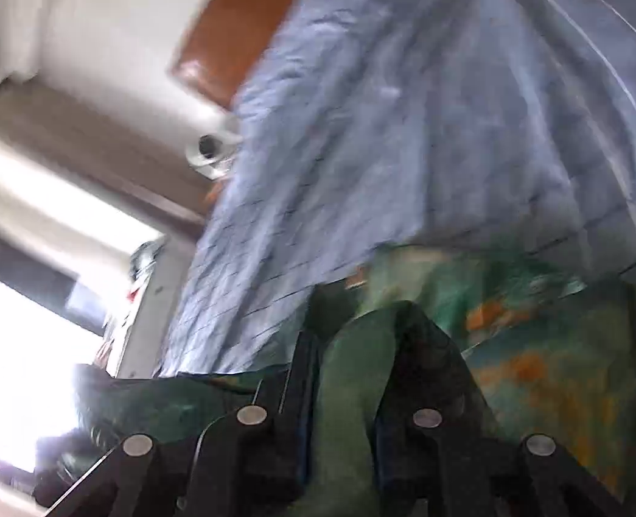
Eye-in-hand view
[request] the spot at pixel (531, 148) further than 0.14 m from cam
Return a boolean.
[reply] true
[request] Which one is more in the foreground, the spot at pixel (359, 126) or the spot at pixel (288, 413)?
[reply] the spot at pixel (288, 413)
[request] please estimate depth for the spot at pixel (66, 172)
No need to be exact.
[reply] 2.07 m
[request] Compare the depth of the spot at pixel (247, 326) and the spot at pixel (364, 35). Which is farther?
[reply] the spot at pixel (364, 35)
